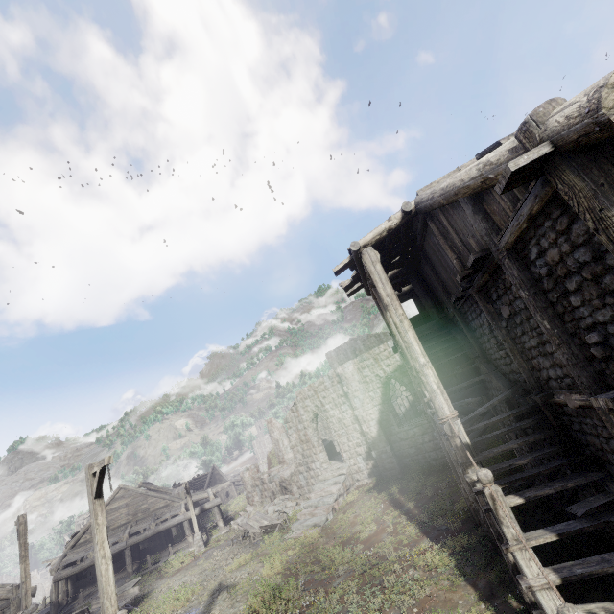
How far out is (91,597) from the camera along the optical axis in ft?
70.1

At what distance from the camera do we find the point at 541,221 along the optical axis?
4.43 m

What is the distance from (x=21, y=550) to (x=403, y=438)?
19212 millimetres

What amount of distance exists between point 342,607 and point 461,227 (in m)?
11.2

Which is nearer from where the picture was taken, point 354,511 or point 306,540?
point 306,540

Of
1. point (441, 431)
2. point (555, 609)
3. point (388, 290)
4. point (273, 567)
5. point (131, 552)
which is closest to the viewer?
point (555, 609)

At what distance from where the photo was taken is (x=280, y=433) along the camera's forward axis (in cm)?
3145

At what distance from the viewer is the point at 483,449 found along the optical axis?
51.6 feet

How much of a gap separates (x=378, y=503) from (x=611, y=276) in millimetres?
17171

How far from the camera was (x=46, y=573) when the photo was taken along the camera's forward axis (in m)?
66.1

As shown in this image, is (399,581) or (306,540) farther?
(306,540)

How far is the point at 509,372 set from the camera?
8.30 metres

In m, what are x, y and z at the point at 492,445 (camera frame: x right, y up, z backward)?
(9.71, -7.25, -16.06)

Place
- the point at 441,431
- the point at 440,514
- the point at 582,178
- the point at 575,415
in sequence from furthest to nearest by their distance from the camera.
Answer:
the point at 440,514 > the point at 441,431 > the point at 575,415 > the point at 582,178

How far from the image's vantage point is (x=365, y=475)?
20156 mm

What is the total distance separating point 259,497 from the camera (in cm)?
2638

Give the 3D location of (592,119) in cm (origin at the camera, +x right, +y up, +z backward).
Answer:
(267, 176, -288)

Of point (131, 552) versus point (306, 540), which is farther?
point (131, 552)

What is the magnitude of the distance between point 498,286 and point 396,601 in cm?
855

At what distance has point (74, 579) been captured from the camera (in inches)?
903

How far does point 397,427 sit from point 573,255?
55.9ft

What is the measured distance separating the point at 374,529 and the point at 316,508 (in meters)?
5.08

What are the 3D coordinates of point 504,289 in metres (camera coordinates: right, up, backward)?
(4.19, 0.38, -6.53)
